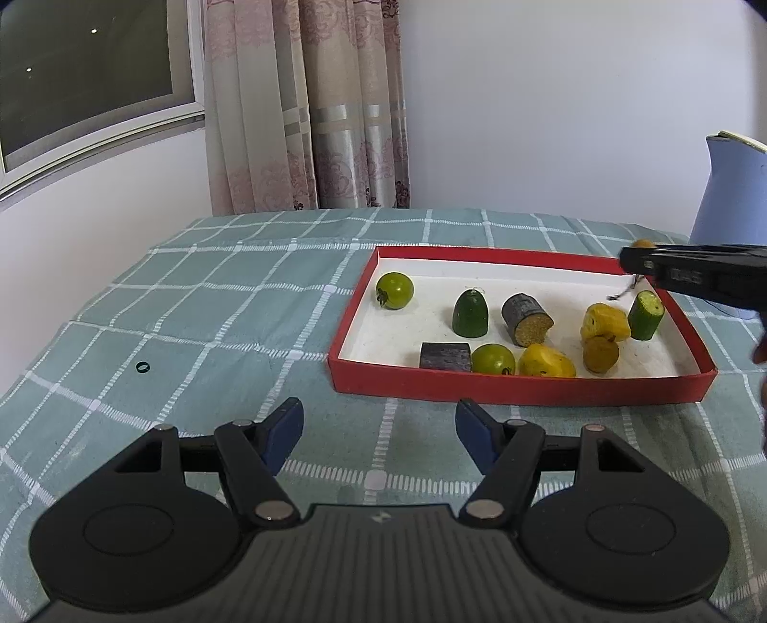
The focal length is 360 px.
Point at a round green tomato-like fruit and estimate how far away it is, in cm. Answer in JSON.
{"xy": [394, 290], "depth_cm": 32.9}
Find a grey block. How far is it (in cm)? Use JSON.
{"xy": [445, 356], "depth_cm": 23.7}
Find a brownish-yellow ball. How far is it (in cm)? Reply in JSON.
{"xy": [600, 352], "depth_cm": 24.5}
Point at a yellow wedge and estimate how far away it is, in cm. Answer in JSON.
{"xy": [546, 362], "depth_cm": 22.8}
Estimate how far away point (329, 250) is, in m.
0.47
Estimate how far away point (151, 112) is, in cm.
64.0
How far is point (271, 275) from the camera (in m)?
0.42
